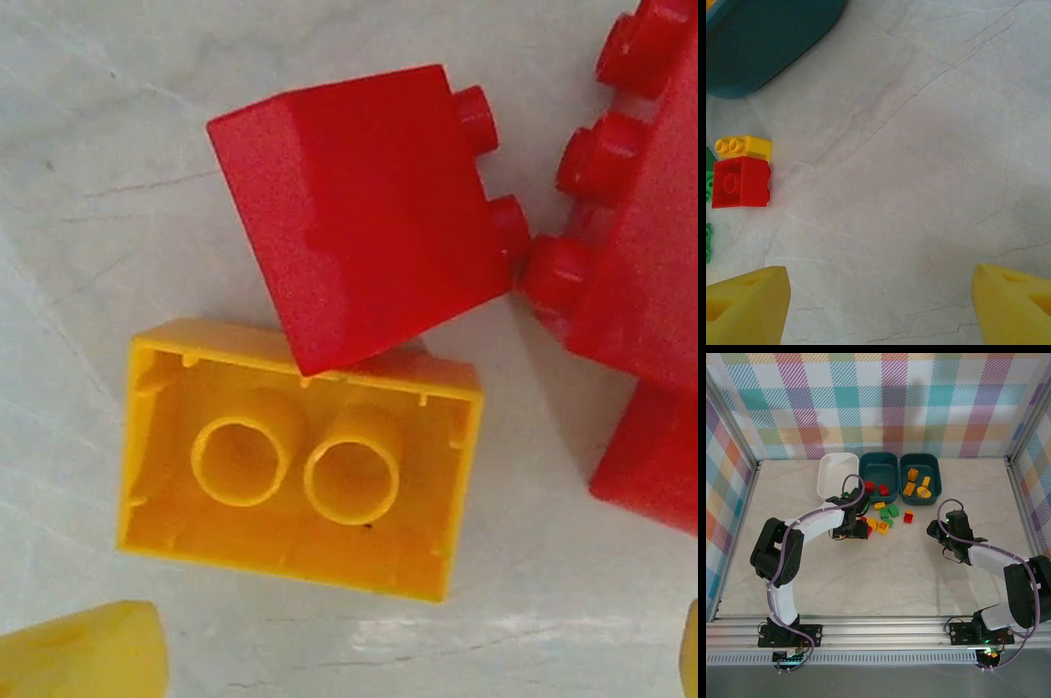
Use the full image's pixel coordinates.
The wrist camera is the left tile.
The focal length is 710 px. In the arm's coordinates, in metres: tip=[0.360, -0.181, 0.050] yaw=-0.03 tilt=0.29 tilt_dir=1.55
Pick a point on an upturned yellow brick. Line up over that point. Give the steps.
Upturned yellow brick: at (300, 486)
Going straight down, the gripper lands at: (423, 618)
Gap right in the image ≈ -0.018 m
Gap up in the image ≈ 0.015 m
Image right, in the arm's axes = (cos(yaw), sin(yaw)) = (cos(-0.03), sin(-0.03)) = (1.000, -0.030)
Image up, in the arm's axes = (-sin(yaw), cos(yaw)) = (0.030, 1.000)
Move = gap right * image right + gap up * image up = -0.018 * (1.000, -0.030) + 0.015 * (0.030, 1.000) = (-0.018, 0.016) m
New position = tip + move = (0.360, -0.181) + (-0.018, 0.016) = (0.342, -0.165) m
Length of the move = sqrt((-0.018)^2 + 0.016^2) = 0.024 m
Already lined up (within 0.02 m)? 0.024 >= 0.02, so no
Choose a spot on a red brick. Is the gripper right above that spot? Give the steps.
Red brick: at (366, 211)
Going straight down, the gripper lands at: (423, 618)
Gap right in the image ≈ -0.007 m
Gap up in the image ≈ 0.055 m
Image right, in the arm's axes = (cos(yaw), sin(yaw)) = (cos(-0.03), sin(-0.03)) = (1.000, -0.030)
Image up, in the arm's axes = (-sin(yaw), cos(yaw)) = (0.030, 1.000)
Move = gap right * image right + gap up * image up = -0.007 * (1.000, -0.030) + 0.055 * (0.030, 1.000) = (-0.005, 0.055) m
New position = tip + move = (0.360, -0.181) + (-0.005, 0.055) = (0.355, -0.126) m
Length of the move = sqrt((-0.005)^2 + 0.055^2) = 0.055 m
Lined up (within 0.02 m)? 0.055 >= 0.02, so no
